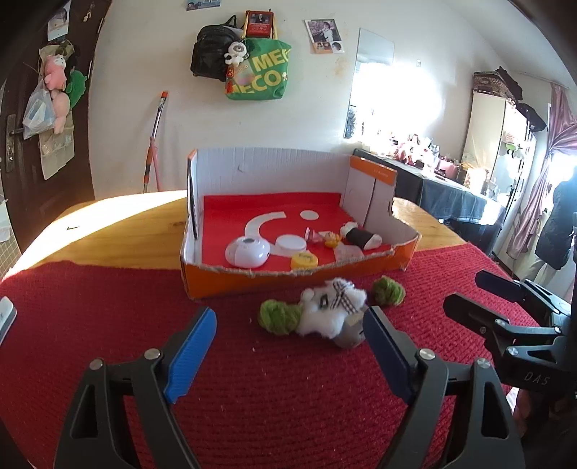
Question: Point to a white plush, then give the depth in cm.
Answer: x=332, y=307, 17 centimeters

